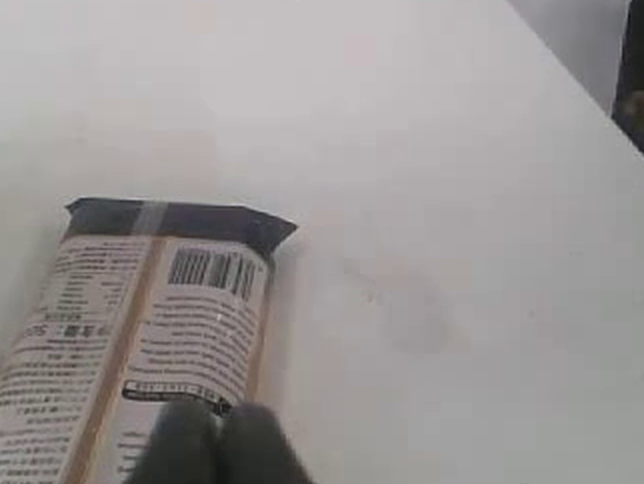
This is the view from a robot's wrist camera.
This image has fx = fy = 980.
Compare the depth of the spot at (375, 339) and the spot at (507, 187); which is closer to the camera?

the spot at (375, 339)

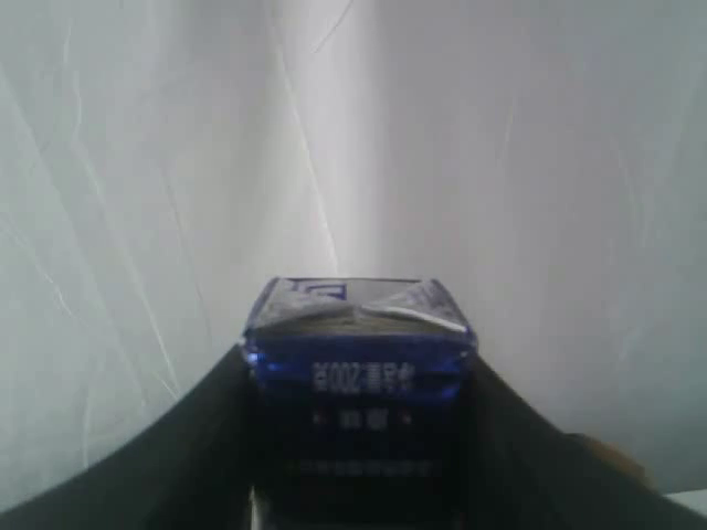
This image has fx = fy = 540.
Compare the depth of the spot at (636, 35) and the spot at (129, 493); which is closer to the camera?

the spot at (129, 493)

